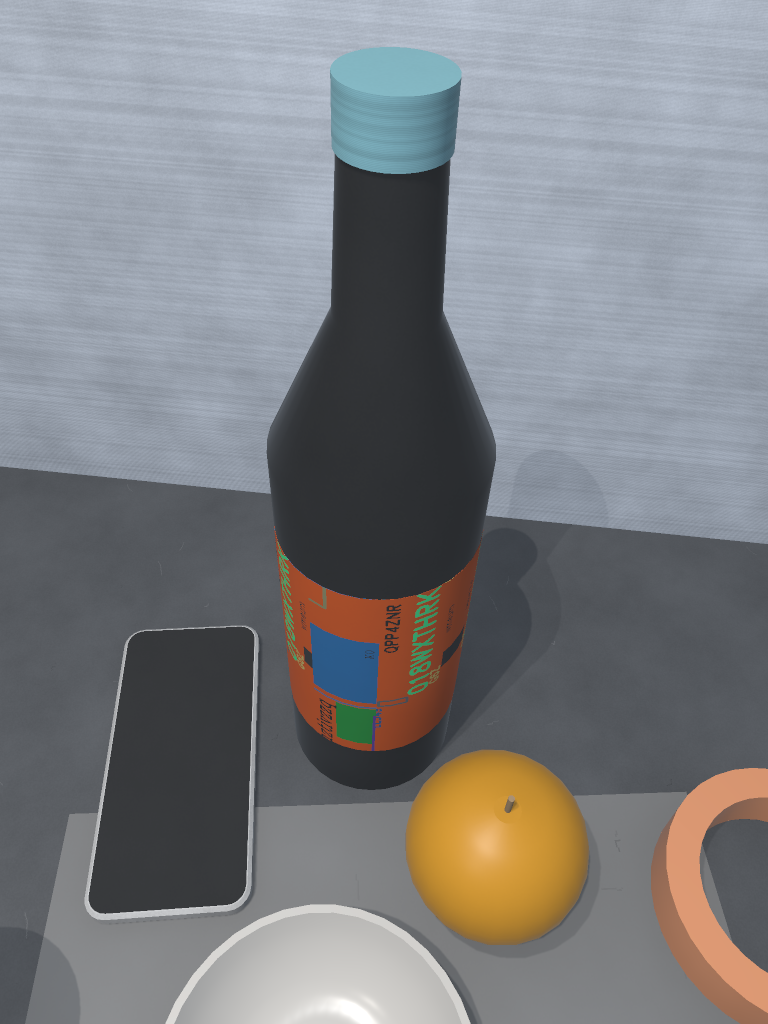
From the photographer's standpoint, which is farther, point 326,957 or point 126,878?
point 126,878

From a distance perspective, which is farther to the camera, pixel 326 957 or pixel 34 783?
pixel 34 783

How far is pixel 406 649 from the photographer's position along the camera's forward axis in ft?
0.98

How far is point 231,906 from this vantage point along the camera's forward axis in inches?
13.37

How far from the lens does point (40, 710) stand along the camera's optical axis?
0.41 meters

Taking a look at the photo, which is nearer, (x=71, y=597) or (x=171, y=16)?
(x=171, y=16)

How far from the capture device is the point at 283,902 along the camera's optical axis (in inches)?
13.72

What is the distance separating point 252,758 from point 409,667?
4.68 inches

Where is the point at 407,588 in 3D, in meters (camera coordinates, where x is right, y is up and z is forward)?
(0.008, -0.025, 0.270)

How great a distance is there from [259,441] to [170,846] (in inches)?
11.54

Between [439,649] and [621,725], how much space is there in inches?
5.90

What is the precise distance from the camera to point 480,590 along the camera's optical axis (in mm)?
464

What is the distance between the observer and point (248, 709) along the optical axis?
1.312 feet

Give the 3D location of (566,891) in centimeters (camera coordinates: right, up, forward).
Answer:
(6.8, -14.2, 30.6)

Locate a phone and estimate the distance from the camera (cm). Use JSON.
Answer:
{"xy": [179, 779], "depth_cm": 37.5}

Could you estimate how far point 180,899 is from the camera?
0.34 m

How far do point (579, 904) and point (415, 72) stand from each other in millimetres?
325

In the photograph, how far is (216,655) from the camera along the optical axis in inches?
16.53
